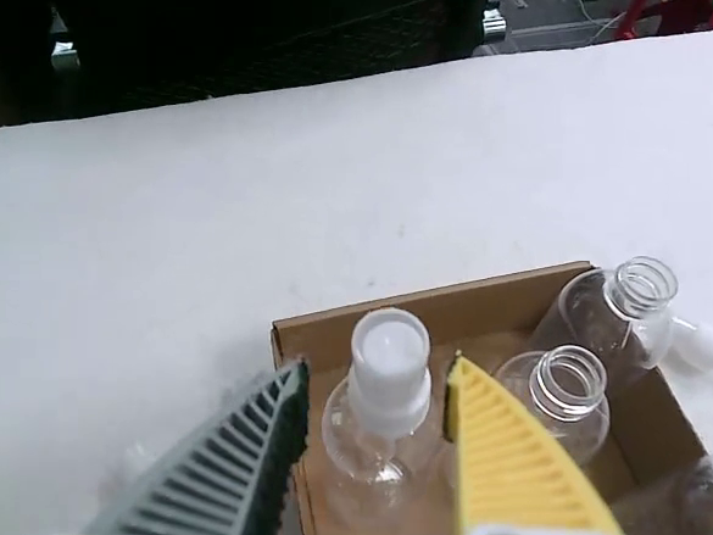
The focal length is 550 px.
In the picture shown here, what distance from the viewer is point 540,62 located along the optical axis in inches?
17.60

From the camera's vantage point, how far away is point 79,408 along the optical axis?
276 millimetres

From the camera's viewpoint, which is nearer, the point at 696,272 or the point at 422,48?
the point at 696,272

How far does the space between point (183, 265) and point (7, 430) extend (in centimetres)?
12.1

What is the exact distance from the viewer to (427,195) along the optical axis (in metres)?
0.362

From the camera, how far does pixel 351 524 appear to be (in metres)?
0.246

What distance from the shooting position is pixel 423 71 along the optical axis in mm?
437

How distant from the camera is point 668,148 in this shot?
39.2 centimetres

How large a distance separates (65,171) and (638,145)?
397mm

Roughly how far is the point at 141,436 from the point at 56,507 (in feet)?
0.149

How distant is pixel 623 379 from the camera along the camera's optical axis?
0.216 m

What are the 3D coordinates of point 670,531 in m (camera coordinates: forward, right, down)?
(0.216, 0.123, 0.103)

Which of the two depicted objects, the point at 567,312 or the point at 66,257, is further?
the point at 66,257

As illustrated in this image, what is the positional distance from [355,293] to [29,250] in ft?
0.652

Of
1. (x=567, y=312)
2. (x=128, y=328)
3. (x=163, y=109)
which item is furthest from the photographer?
(x=163, y=109)

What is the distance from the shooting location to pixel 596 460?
262 millimetres

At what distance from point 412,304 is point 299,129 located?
196mm

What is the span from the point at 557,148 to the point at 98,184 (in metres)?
0.315

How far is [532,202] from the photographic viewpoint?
36.0 cm

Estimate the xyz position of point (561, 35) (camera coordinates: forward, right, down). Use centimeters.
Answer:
(162.8, 60.4, -68.3)

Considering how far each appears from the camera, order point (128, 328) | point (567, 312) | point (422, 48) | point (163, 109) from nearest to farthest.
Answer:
point (567, 312), point (128, 328), point (163, 109), point (422, 48)

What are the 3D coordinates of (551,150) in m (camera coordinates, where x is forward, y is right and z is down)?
(0.388, 0.137, -0.082)
